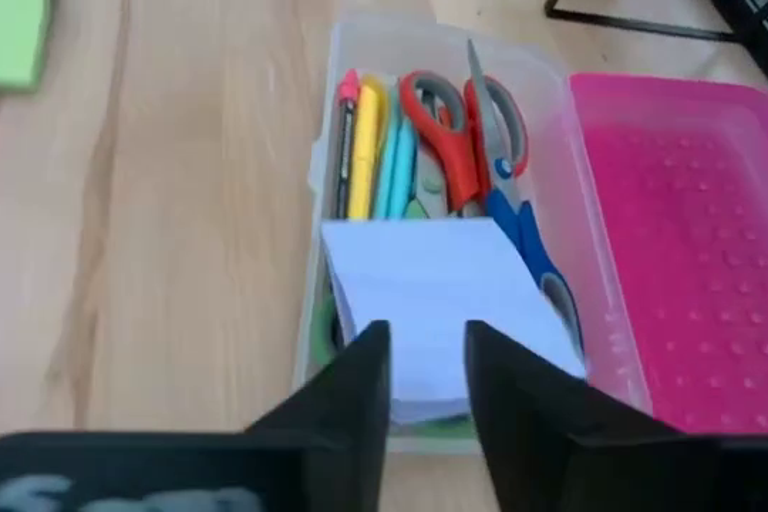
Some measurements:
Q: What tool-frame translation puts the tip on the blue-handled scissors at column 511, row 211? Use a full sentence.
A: In gripper coordinates, the offset from the fingertips to the blue-handled scissors at column 511, row 211 is 0.05 meters right, 0.00 meters up and 0.11 meters forward.
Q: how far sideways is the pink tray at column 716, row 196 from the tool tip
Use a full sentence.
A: To be in line with the pink tray at column 716, row 196, the fingertips should slide 0.19 meters right.
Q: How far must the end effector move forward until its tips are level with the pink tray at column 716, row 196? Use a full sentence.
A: Only counting the approach direction, the pink tray at column 716, row 196 is forward of the fingertip plane by 0.18 meters.
